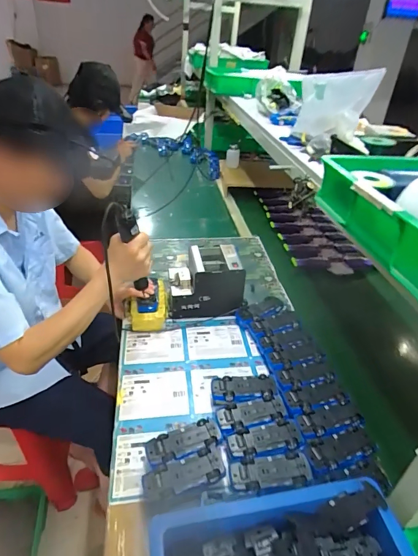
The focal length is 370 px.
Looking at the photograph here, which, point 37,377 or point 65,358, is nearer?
point 37,377

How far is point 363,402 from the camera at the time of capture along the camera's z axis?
4.640 ft

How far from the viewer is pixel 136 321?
2.875ft

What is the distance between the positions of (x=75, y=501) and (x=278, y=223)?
117.7cm

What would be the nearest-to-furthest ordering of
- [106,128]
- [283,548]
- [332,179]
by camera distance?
[283,548], [332,179], [106,128]

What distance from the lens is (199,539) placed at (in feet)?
1.511

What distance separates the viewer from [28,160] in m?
0.741

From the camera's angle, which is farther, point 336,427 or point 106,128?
point 106,128

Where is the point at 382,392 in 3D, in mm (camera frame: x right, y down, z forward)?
(654, 432, 1383)

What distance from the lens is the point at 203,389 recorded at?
0.751 metres

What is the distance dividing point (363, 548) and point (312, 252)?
0.890 meters

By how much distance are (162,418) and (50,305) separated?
1.760ft

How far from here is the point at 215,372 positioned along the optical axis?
0.790m

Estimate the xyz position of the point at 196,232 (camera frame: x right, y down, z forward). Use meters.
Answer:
(-0.050, -0.180, 1.467)

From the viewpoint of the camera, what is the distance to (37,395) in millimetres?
881

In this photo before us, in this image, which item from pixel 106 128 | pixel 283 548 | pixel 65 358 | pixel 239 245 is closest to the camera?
pixel 283 548

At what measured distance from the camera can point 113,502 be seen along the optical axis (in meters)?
0.571

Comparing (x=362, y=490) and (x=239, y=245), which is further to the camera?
(x=239, y=245)

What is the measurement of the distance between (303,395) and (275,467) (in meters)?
0.163

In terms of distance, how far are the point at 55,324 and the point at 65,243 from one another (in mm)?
394

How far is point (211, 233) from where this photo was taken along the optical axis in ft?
4.815

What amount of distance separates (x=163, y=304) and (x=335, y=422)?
46.6 centimetres

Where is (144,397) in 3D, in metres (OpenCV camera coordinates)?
(-0.129, 0.240, 0.733)
